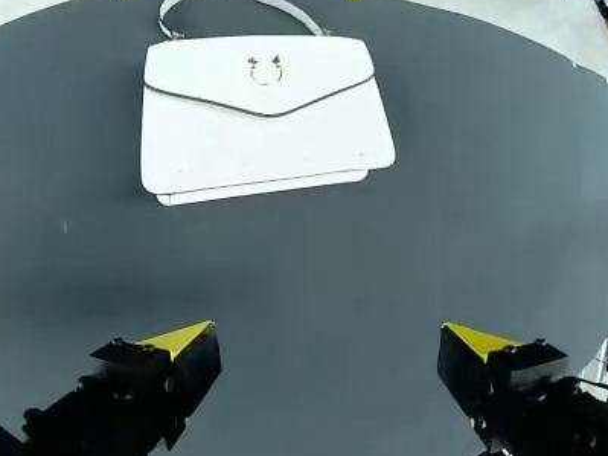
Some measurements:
**Question:** Distance, the spot at 267,420 to the spot at 151,75? Measure in inches.
**Answer:** 12.9 in

**Question:** Distance, the spot at 232,269 to the spot at 168,72? Measure in inches.
**Answer:** 6.9 in

**Question:** Distance, the spot at 457,142 to the spot at 400,391? Measure in inches.
**Answer:** 11.9 in

**Question:** What depth would a depth sensor at the camera report for the spot at 151,75? Measure in inches.
**Answer:** 8.2 in

**Question:** From where the camera sits, does the spot at 232,269 lie nearer than the spot at 400,391? Write 1 for yes and 0 for no.
**Answer:** 1

**Question:** Tell me the distance from the viewpoint to the spot at 457,142. Measure in inches.
**Answer:** 13.8 in

**Question:** Answer this for the image: the spot at 460,150 closer to the camera than the spot at 168,72? Write 1 for yes and 0 for no.
**Answer:** 0

